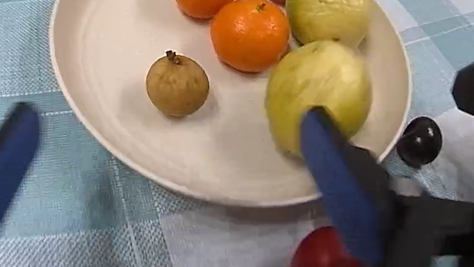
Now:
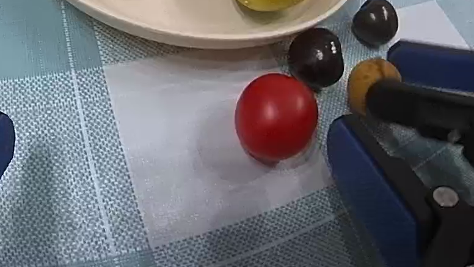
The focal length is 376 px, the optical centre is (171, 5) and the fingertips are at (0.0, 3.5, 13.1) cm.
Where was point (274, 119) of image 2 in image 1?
out of view
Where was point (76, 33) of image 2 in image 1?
[131, 194]
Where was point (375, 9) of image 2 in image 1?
[421, 132]
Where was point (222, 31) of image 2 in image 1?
[277, 194]
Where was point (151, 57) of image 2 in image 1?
[207, 216]
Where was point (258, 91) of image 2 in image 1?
[312, 245]
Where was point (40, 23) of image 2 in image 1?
[90, 178]
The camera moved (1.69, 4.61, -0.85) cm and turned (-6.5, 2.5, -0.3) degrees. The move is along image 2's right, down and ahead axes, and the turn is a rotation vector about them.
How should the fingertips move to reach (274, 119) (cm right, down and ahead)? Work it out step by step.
Match in image 1: out of view, so can't triangulate
Estimated depth ≈ 12.2 cm
Right of the camera ≈ 3.6 cm
Down from the camera ≈ 3.9 cm
Offset = (right, down, depth) - fingertips = (3.6, 3.9, 12.2) - (0.0, 3.5, 13.1) = (3.6, 0.4, -0.9) cm
Between the fingers? maybe
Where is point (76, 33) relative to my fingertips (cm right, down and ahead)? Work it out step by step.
Match in image 1: (131, 194)
Lens distortion: too large to triangulate
Estimated depth ≈ 16.2 cm
Right of the camera = (x - centre x) * depth / focal length = (76 - 171) * 16.2 / 376 = -4.1 cm
Down from the camera = (y - centre y) * depth / focal length = (33 - 5) * 16.2 / 376 = 1.2 cm
Offset = (right, down, depth) - fingertips = (-4.1, 1.2, 16.2) - (0.0, 3.5, 13.1) = (-4.1, -2.3, 3.1) cm
Between the fingers? no
